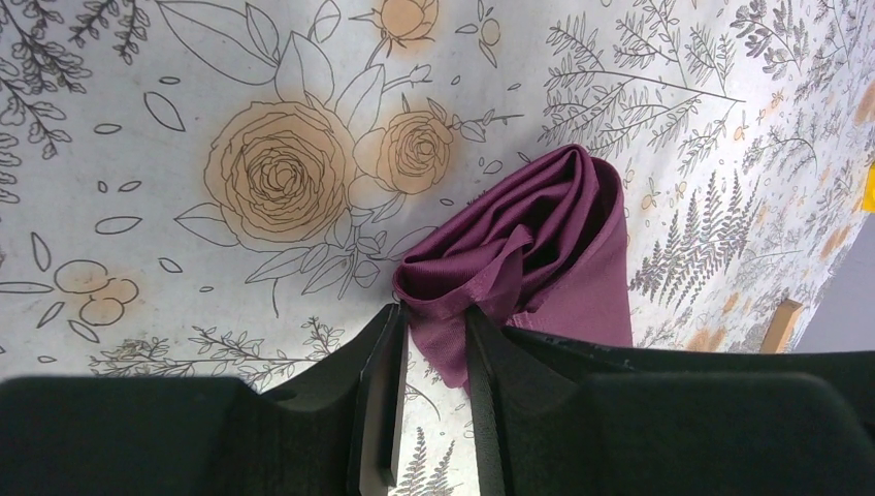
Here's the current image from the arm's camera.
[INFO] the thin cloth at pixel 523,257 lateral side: right
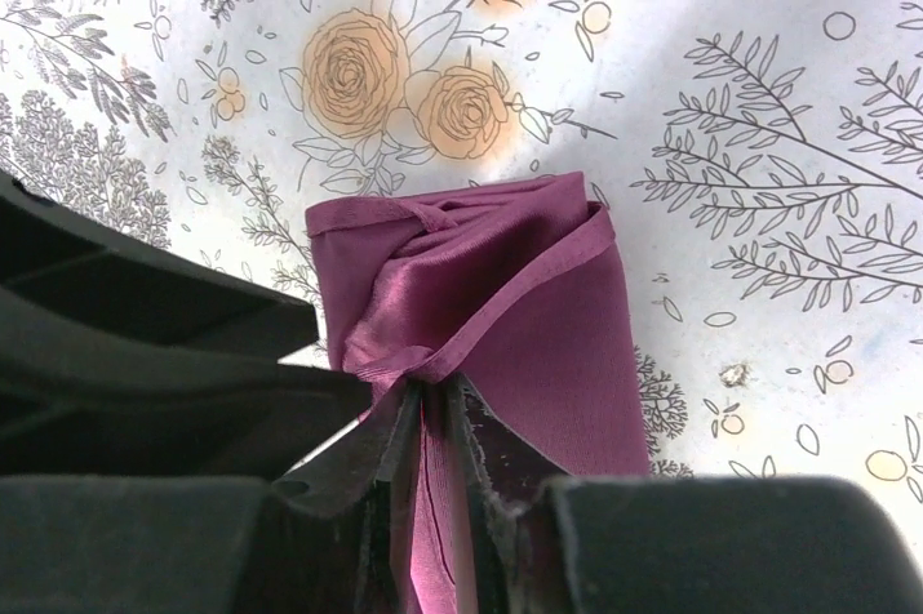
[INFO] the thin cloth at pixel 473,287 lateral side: right
